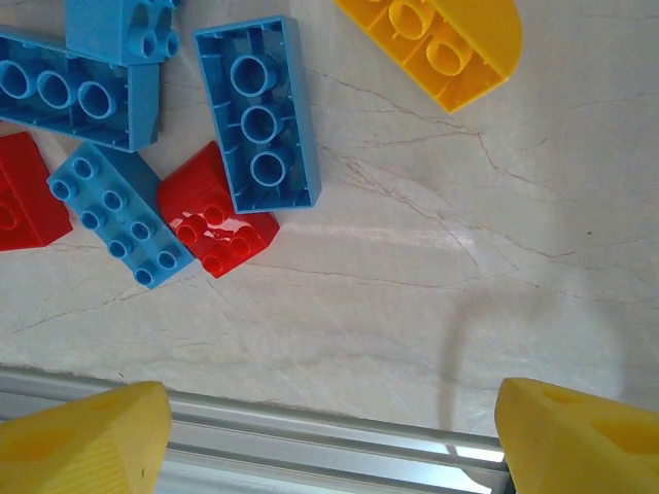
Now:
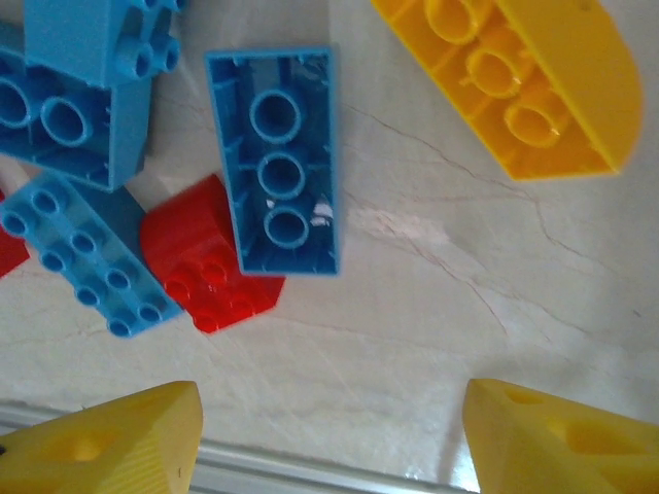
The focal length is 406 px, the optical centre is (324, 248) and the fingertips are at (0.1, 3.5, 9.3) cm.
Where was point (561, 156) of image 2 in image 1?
[473, 81]
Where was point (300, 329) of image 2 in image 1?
[296, 277]
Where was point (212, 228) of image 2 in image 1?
[212, 181]
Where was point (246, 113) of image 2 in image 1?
[228, 77]
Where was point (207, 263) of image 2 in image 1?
[209, 208]
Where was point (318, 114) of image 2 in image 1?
[284, 73]
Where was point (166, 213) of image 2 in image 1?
[176, 175]
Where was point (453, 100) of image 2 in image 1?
[389, 51]
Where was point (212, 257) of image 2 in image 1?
[212, 202]
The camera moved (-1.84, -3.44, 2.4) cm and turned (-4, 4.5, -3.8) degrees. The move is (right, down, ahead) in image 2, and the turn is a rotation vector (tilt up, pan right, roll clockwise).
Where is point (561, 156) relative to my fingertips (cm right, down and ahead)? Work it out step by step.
In image 1: (473, 81)
Lens distortion: small
Corrected for the turn = (473, 81) rotated by (4, -4.5, 3.8) degrees = (453, 61)
Disparity in x = 453 - 561 = -108 px
Pixels from centre = 453 - 324 = 129 px
Depth = (focal length · move right - pixels from centre · move ahead) / disparity = (406 · (-1.84) - 129 · 2.4) / (-108) = (-747.04 - 309.6) / (-108) = -1056.64 / (-108) = 9.8 cm
Right of the camera = (x - centre x) · depth / focal length = (561 - 324) · 9.8 / 406 = 5.7 cm
Down from the camera = (y - centre y) · depth / focal length = (156 - 248) · 9.8 / 406 = -2.2 cm
From the fingertips = (right, down, depth) - fingertips = (5.7, -2.2, 9.8) - (0.1, 3.5, 9.3) = (5.6, -5.7, 0.5) cm
Between the fingers? no
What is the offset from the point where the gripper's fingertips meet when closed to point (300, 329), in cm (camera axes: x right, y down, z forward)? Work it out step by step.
In image 1: (296, 277)
Lens distortion: small
Corrected for the turn = (296, 277) rotated by (4, -4.5, 3.8) degrees = (263, 246)
Disparity in y = 246 - 329 = -83 px
Pixels from centre = 246 - 248 = -2 px
Depth = (focal length · move down - pixels from centre · move ahead) / disparity = (406 · (-3.44) - (-2) · 2.4) / (-83) = (-1396.64 - (-4.8)) / (-83) = -1391.84 / (-83) = 16.8 cm
Right of the camera = (x - centre x) · depth / focal length = (300 - 324) · 16.8 / 406 = -1.0 cm
Down from the camera = (y - centre y) · depth / focal length = (329 - 248) · 16.8 / 406 = 3.4 cm
From the fingertips = (right, down, depth) - fingertips = (-1.0, 3.4, 16.8) - (0.1, 3.5, 9.3) = (-1.1, -0.1, 7.5) cm
Between the fingers? no
